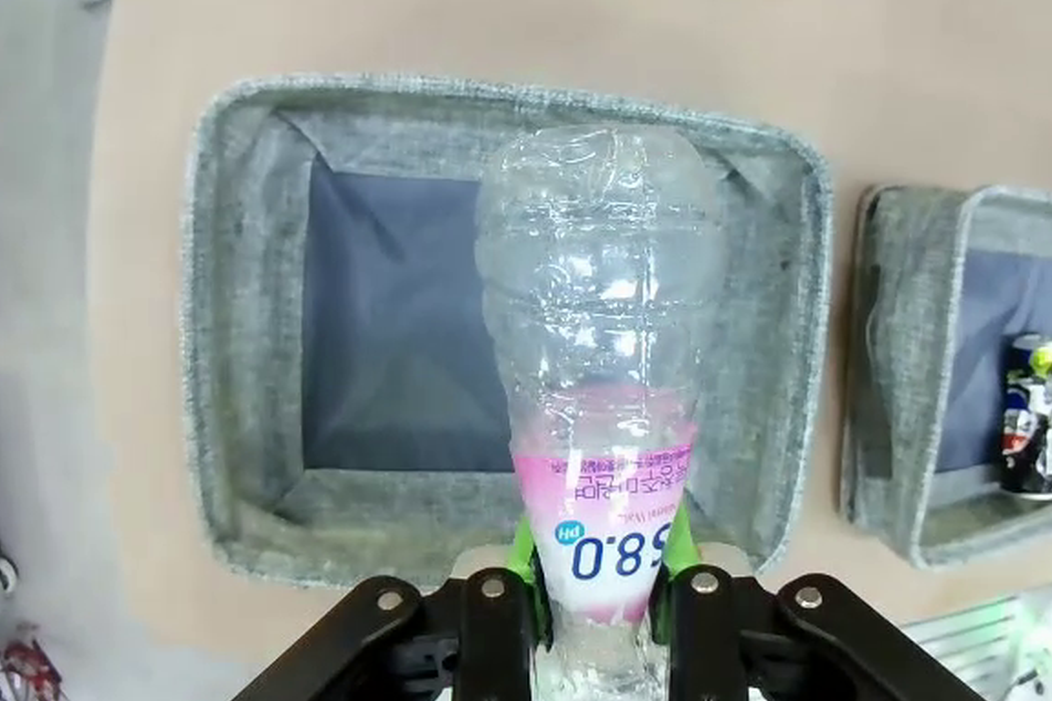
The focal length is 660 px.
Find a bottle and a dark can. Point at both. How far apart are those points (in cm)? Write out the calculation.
Bottle: at (601, 243), depth ≈ 10.8 cm
Dark can: at (1040, 362), depth ≈ 36.7 cm
Difference across the image ≈ 31.6 cm
Depth difference = 36.7 − 10.8 = 25.9 cm
Distance = √(difference across the image² + depth difference²) = √(31.6² + 25.9²) = 40.9 cm
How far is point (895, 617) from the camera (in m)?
0.429
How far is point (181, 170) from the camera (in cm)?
31.2
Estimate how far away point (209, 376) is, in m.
0.273
